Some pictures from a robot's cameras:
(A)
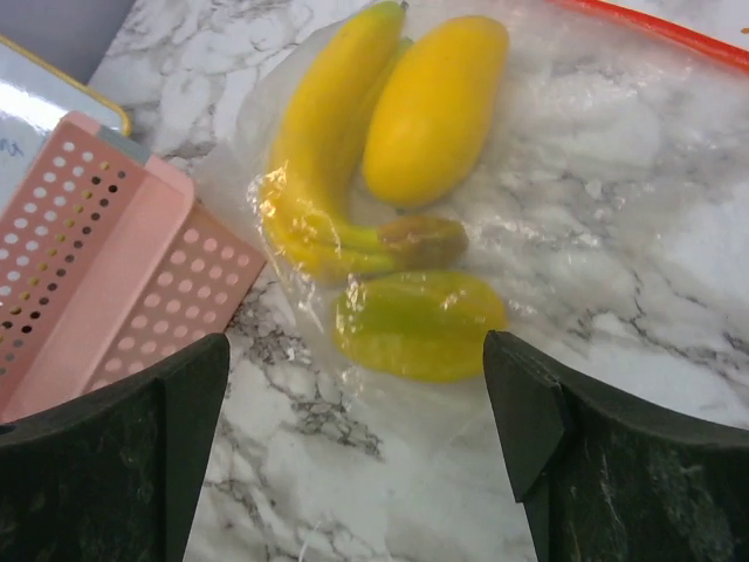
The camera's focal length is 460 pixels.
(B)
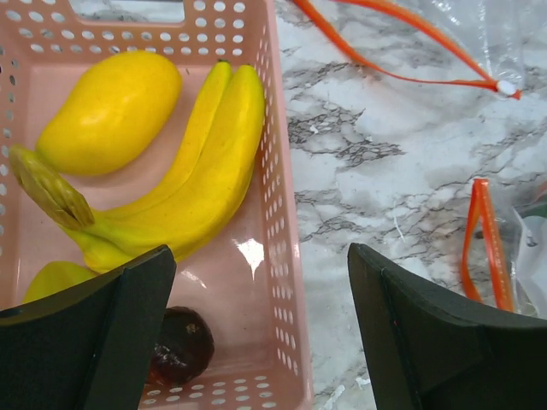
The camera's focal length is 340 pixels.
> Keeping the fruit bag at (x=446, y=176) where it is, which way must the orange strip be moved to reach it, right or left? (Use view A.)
left
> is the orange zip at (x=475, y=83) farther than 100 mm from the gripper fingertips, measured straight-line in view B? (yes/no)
yes
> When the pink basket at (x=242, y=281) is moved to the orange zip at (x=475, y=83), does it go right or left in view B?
right
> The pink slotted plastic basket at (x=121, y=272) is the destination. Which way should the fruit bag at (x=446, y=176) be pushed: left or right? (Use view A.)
left
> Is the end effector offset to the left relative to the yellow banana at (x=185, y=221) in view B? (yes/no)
no
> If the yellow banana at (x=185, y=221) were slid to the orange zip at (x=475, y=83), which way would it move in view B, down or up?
up
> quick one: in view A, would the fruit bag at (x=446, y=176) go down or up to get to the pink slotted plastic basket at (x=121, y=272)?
down
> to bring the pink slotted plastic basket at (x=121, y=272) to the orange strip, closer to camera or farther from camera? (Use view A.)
closer
